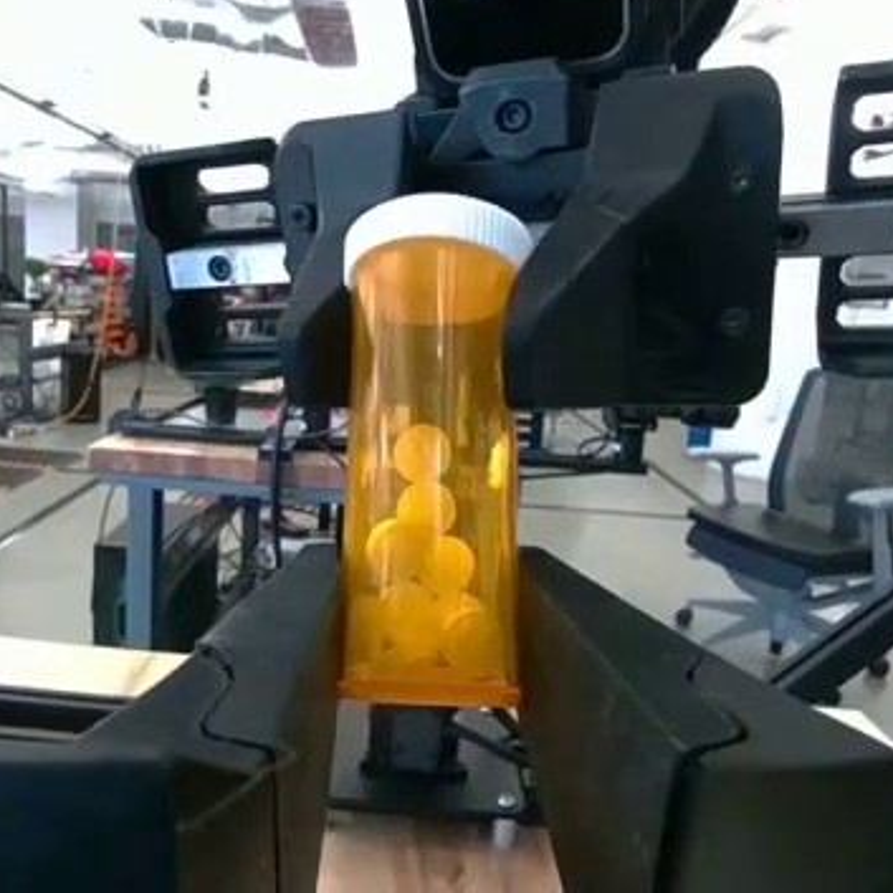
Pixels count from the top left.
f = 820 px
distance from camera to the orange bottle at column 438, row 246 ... 4 inches
